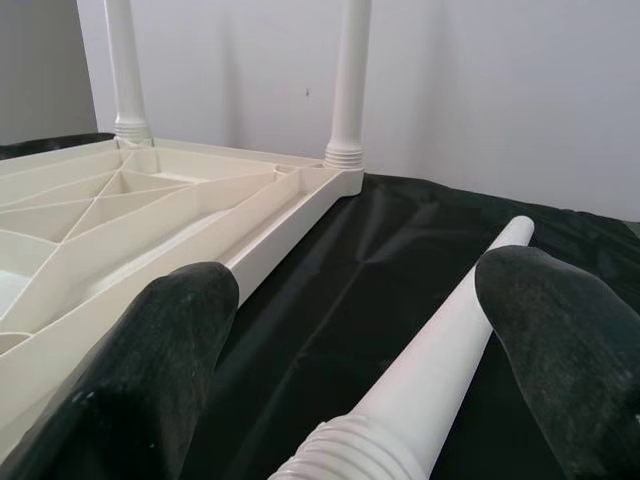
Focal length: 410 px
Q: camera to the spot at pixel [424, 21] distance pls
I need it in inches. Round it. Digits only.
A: 19
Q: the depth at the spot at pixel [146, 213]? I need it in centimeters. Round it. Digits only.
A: 31
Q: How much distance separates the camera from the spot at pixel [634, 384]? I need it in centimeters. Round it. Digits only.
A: 5
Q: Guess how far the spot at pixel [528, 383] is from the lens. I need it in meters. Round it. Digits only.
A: 0.08
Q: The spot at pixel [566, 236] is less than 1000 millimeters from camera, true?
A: yes
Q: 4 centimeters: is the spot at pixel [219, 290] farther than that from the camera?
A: yes
